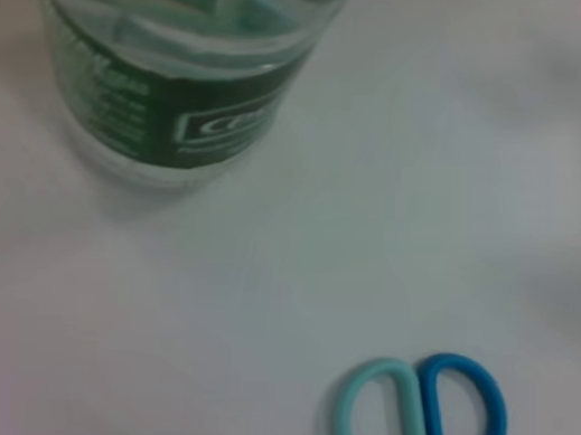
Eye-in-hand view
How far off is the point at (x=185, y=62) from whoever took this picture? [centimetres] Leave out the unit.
11.5
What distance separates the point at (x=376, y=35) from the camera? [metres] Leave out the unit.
0.228
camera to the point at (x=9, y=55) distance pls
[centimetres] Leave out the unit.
19.7
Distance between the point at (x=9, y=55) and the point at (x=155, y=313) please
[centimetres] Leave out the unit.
8.5
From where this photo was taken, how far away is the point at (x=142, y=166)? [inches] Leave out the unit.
6.7
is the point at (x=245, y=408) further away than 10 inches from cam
Nope.
